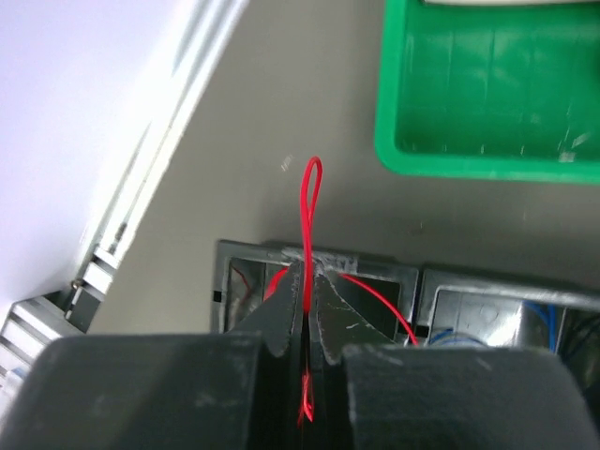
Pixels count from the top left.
Q1. What's the camera's distance to the surface at <544, 199>?
A1. 25.2 centimeters.

Q2. what is distance of the surface at <539, 302> to the camera
A2. 18.9 centimeters.

Q3. Which one is deeper in the image, the surface at <137, 223> or the surface at <452, 221>?
A3. The surface at <137, 223>.

